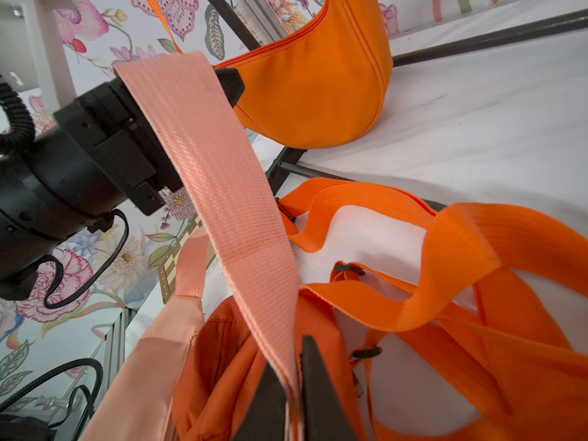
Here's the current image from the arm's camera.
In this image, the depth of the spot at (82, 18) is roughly 43.0 centimetres.
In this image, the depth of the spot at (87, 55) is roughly 44.9 centimetres.
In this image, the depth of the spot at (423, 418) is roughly 15.7 centimetres.
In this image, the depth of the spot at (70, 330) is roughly 57.3 centimetres.
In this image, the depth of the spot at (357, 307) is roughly 14.7 centimetres.
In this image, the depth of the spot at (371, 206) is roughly 25.1 centimetres.
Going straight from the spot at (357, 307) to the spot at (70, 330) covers 72.2 centimetres.
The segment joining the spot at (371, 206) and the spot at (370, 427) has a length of 16.7 centimetres.
